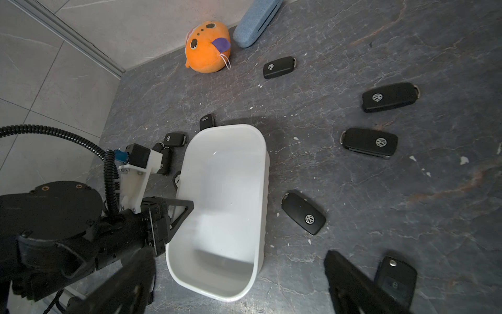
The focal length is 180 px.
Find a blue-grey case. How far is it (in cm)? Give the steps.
Pixel: (257, 18)
Endpoints: (245, 13), (266, 26)
Size in the image = sqrt((266 - 245)^2 + (26 - 13)^2) = 25 px
True size: about 5.9 cm
Distance from the camera = focal length * true size / size in the image = 180 * 5.9 / 25 = 42.5 cm
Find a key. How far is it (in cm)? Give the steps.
Pixel: (398, 95)
Endpoints: (388, 85), (392, 108)
Size in the image = sqrt((392 - 388)^2 + (108 - 85)^2) = 23 px
True size: about 3.5 cm
Distance from the camera = focal length * true size / size in the image = 180 * 3.5 / 23 = 27.4 cm
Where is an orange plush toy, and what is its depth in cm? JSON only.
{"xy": [208, 39], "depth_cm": 38.8}
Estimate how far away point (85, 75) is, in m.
0.671
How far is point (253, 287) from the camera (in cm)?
28.4
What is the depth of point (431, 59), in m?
0.269
